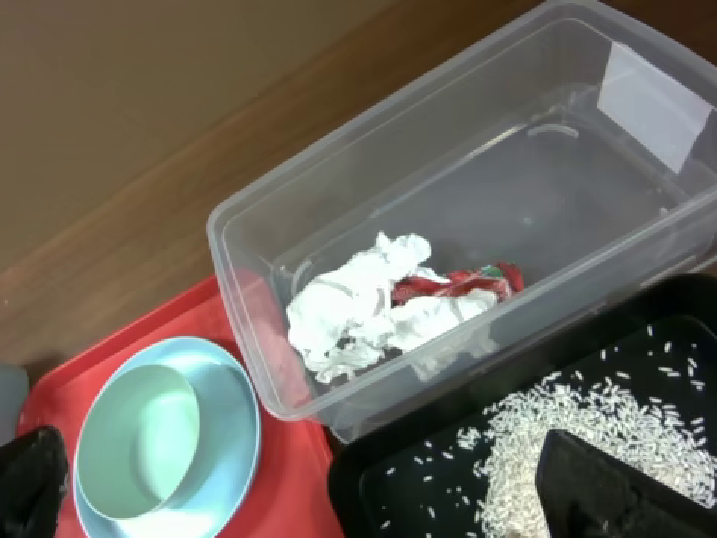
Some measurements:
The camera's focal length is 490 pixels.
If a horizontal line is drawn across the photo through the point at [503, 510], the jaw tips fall above it.
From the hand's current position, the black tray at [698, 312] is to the right.
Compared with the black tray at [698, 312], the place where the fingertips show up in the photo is lower.
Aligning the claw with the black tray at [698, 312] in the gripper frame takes 9.8in right and 3.1in down.
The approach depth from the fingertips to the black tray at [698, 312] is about 7.8in.
